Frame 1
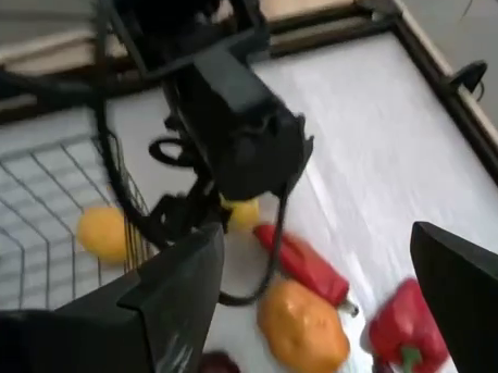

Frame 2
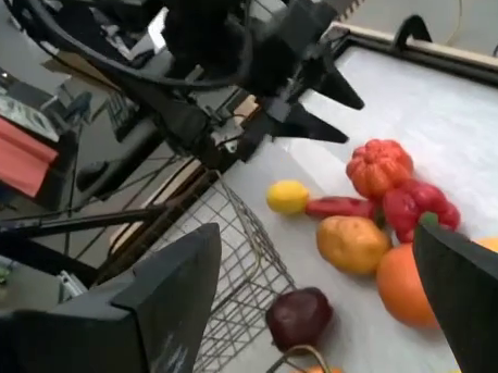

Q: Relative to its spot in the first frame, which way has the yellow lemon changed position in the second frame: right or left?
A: Right.
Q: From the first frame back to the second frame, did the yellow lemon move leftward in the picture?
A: No.
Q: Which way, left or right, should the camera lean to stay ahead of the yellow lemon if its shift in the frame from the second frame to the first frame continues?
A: Left.
